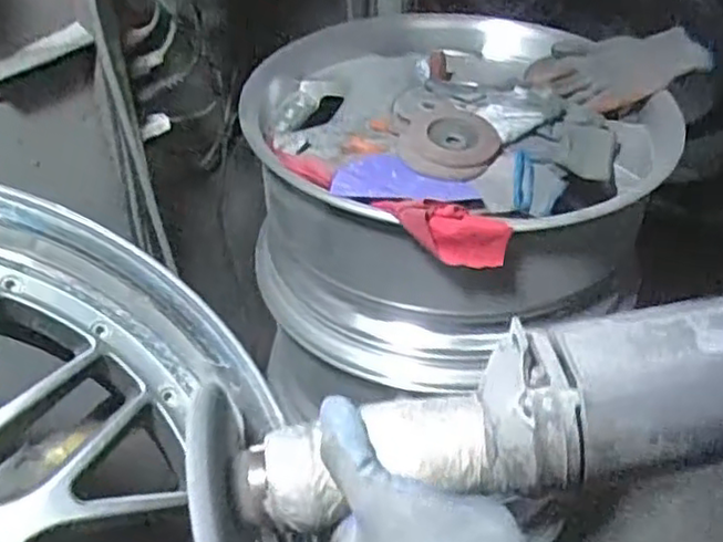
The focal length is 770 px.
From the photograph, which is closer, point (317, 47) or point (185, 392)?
point (185, 392)

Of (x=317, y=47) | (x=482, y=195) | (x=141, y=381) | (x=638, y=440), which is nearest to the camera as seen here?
(x=638, y=440)

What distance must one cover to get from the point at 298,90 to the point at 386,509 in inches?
26.67

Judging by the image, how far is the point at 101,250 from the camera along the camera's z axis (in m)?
0.531

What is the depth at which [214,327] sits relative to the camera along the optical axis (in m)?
0.538

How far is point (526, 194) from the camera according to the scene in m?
0.754

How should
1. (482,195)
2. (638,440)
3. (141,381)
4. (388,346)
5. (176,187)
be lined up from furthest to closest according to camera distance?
1. (176,187)
2. (388,346)
3. (482,195)
4. (141,381)
5. (638,440)

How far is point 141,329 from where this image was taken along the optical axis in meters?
0.552

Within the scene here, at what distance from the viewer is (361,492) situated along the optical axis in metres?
0.426

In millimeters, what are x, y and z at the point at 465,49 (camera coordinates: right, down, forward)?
(140, -299, 1039)

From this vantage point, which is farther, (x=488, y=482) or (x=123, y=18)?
(x=123, y=18)

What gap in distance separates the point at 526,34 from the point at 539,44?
2.2 centimetres

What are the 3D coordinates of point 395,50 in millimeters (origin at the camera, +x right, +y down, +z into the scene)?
(47, -302, 1060)

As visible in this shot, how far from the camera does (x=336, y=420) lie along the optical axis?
0.442 meters

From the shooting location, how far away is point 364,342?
33.49 inches

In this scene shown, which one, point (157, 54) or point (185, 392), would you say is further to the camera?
point (157, 54)

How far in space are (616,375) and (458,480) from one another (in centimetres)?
10.9

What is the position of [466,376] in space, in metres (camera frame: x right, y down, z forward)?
(0.115, 0.116, 0.840)

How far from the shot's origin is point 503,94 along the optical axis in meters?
0.858

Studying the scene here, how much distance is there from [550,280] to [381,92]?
13.31 inches

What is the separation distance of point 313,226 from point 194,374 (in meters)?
0.299

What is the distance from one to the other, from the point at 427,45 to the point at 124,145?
425 mm

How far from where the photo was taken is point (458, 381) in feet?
2.764
